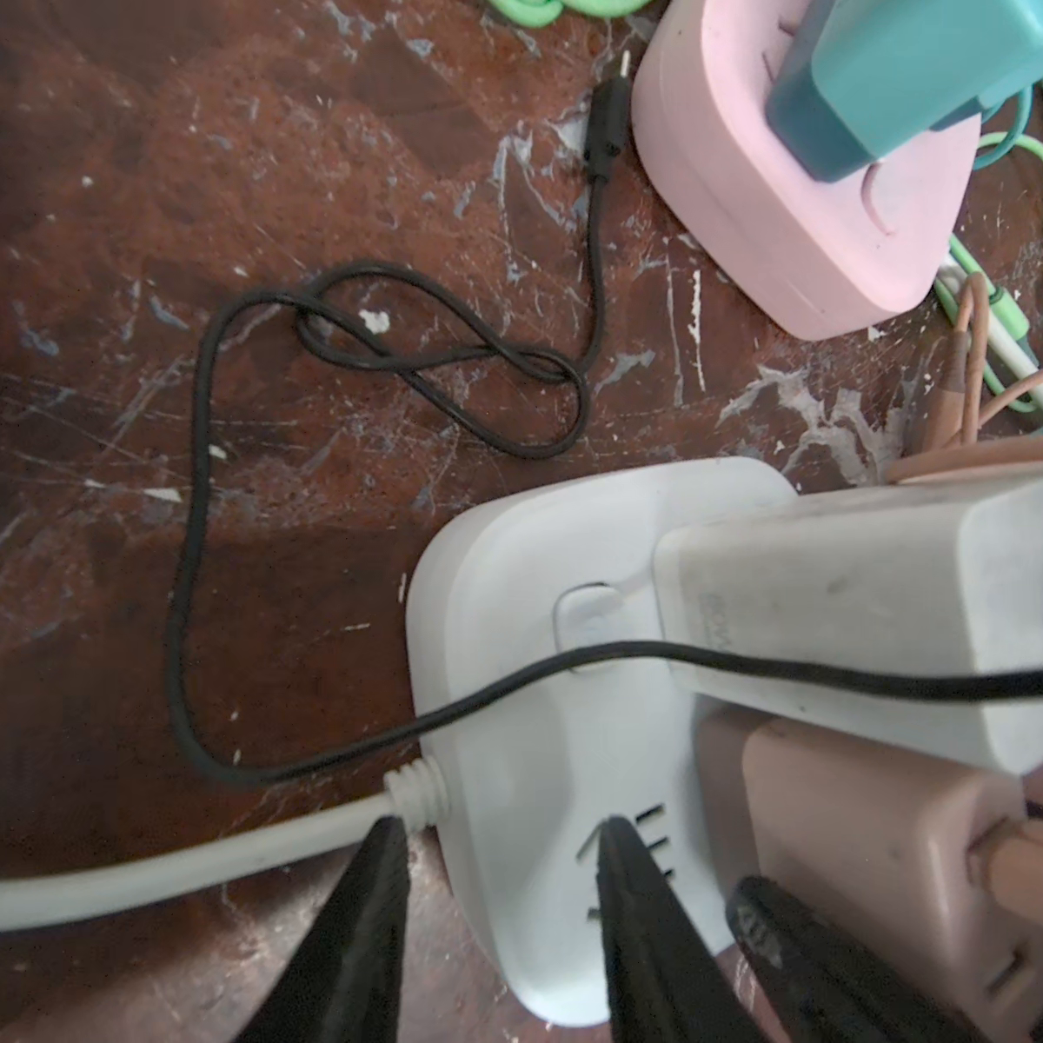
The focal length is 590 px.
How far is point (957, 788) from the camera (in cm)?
8.3
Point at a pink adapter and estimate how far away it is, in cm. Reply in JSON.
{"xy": [834, 251], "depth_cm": 14.7}
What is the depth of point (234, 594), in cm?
11.4
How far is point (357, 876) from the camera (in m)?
0.08
